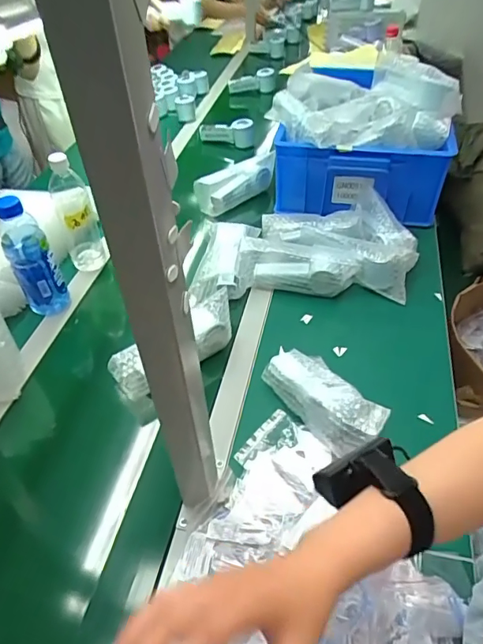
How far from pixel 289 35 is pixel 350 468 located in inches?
69.65

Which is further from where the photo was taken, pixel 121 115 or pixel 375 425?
pixel 375 425

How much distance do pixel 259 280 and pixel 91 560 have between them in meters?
0.728

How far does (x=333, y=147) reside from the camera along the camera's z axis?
89.4 cm

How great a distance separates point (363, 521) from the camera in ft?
1.088

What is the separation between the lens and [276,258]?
2.732ft

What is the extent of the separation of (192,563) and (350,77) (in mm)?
989

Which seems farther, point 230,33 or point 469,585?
point 230,33

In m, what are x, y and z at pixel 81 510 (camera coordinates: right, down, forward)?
(-0.348, 0.411, 1.022)

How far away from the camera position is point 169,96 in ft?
4.674

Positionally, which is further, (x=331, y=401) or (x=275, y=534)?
(x=331, y=401)

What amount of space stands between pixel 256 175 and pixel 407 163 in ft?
1.097

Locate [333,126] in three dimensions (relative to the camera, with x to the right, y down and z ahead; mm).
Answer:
(173, -368, 911)

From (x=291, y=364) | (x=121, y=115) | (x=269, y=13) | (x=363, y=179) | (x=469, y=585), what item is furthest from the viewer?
(x=269, y=13)

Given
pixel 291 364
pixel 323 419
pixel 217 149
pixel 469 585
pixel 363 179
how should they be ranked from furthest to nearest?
pixel 217 149 → pixel 363 179 → pixel 291 364 → pixel 323 419 → pixel 469 585

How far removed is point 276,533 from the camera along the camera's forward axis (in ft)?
1.696

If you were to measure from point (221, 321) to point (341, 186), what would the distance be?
421 millimetres

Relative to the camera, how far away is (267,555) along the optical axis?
19.63 inches

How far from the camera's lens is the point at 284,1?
1945 mm

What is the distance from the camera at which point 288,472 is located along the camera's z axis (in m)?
0.580

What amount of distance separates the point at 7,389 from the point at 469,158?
1838 millimetres

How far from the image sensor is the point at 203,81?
1.526 meters

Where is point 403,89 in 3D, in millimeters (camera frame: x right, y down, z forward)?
(313, -447, 937)
